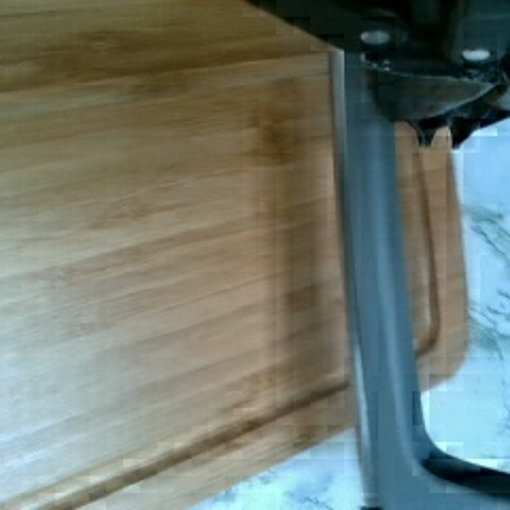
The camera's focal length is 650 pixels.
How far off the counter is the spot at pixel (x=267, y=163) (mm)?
20 mm
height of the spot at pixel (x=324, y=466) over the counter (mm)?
0 mm
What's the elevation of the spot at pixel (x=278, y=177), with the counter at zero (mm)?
20 mm
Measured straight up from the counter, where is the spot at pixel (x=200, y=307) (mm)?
19 mm
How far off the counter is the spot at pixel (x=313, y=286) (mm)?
19 mm
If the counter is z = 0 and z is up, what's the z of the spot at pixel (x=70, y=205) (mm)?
19 mm
